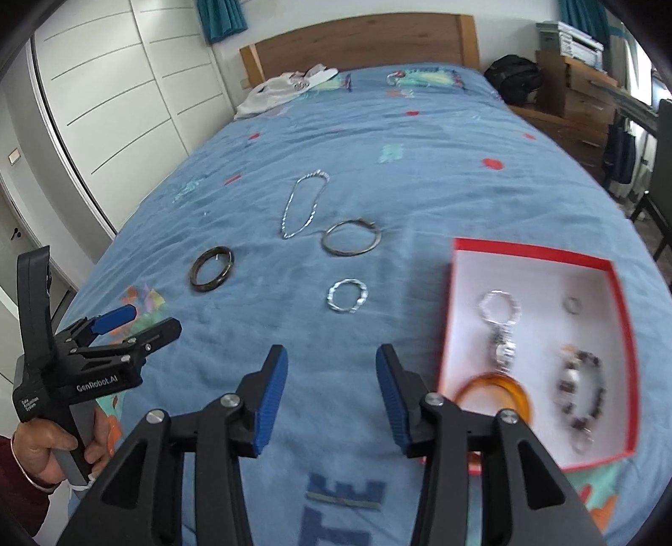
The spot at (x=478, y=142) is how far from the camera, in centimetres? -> 46.3 cm, roughly.
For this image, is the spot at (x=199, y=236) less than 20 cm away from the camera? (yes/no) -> no
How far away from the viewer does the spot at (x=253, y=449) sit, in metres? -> Maybe 0.060 m.
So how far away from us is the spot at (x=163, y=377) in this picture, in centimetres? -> Approximately 24.3 cm.
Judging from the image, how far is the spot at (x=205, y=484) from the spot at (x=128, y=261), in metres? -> About 0.577 m.
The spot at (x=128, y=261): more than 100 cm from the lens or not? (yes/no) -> no
